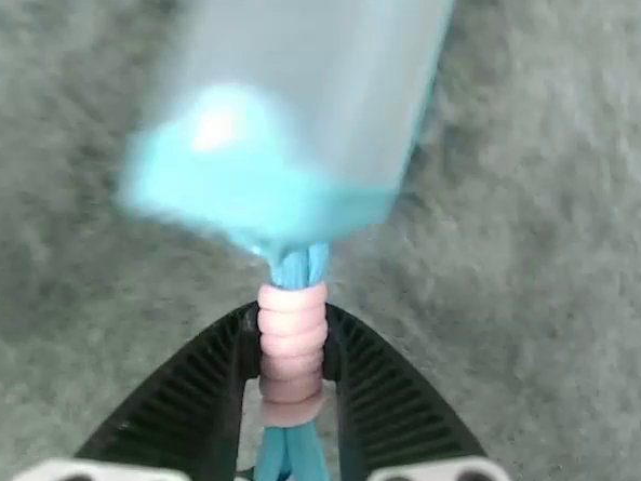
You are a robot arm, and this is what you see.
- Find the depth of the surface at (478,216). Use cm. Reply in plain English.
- Looks like 18.2 cm.
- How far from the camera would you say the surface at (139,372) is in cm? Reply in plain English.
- It's roughly 17.3 cm from the lens.
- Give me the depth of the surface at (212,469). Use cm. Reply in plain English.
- The camera is 8.1 cm from the surface at (212,469).
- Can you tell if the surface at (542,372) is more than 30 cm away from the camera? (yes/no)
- no
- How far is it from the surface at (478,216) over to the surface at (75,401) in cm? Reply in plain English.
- Straight line: 15.9 cm.
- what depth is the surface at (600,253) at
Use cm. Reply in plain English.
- It's roughly 18.8 cm from the lens.
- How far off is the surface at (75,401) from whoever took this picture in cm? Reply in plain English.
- Roughly 17.2 cm from the viewpoint.
